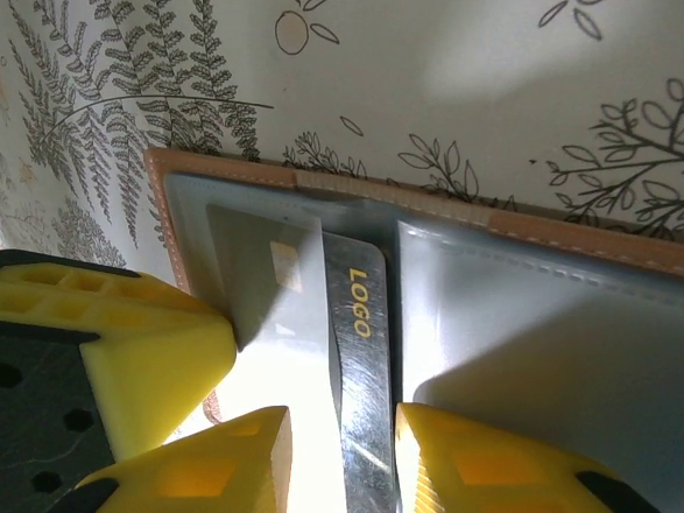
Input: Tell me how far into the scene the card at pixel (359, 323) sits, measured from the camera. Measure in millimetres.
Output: About 95 mm.
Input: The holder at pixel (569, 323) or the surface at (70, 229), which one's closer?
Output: The holder at pixel (569, 323).
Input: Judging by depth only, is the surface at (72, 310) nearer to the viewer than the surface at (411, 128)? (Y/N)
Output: N.
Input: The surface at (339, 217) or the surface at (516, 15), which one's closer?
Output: The surface at (516, 15).
